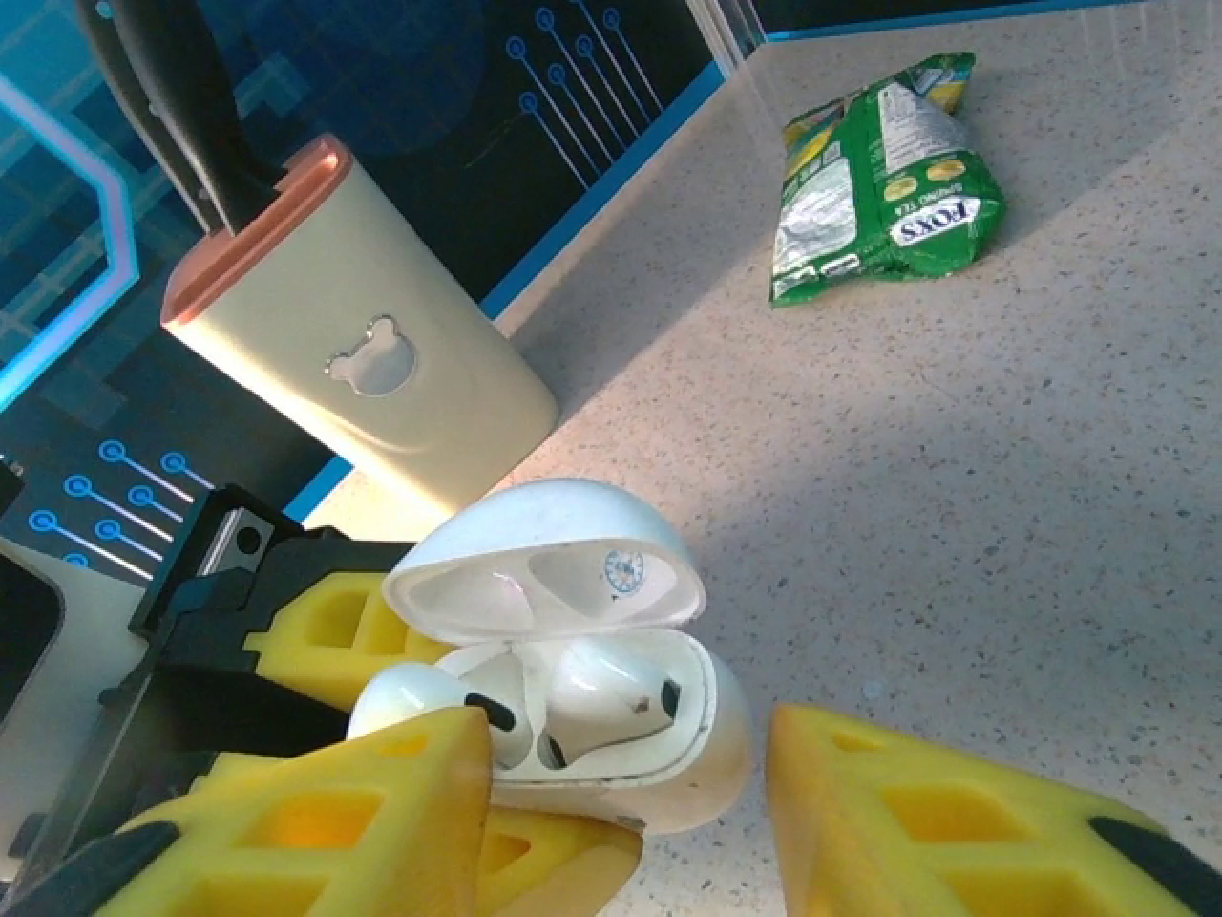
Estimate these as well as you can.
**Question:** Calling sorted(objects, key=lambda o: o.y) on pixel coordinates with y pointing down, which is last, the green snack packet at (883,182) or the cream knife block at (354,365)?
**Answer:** The cream knife block.

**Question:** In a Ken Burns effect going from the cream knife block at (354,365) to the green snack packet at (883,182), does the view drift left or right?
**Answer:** Right.

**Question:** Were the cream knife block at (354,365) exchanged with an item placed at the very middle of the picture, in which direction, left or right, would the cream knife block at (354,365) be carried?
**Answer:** Right.

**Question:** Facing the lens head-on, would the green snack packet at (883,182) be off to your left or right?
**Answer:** Left.

